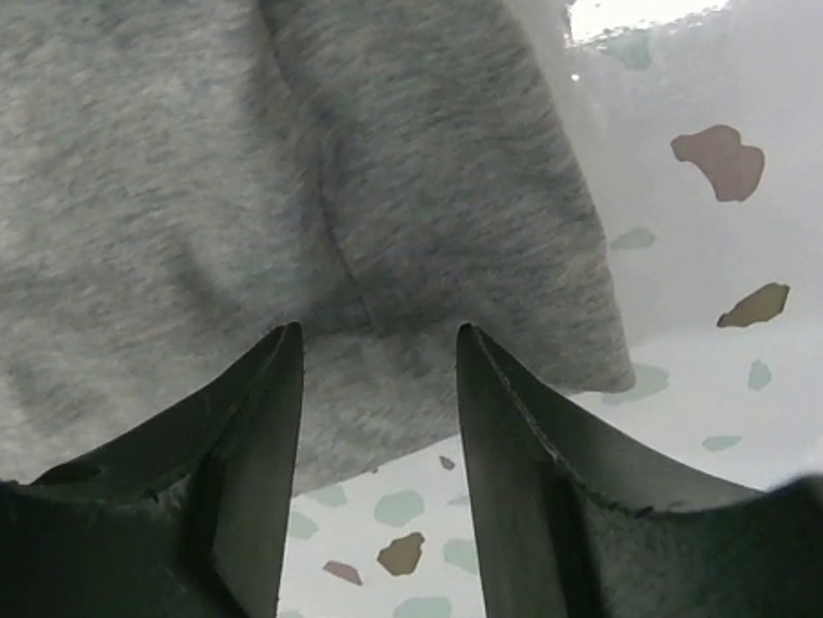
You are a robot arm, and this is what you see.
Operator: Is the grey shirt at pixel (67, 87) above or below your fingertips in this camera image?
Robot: above
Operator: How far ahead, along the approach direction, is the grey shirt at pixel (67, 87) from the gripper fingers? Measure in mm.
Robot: 24 millimetres
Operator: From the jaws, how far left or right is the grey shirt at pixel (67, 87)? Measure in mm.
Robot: left: 57 millimetres
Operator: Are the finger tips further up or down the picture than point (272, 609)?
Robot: up
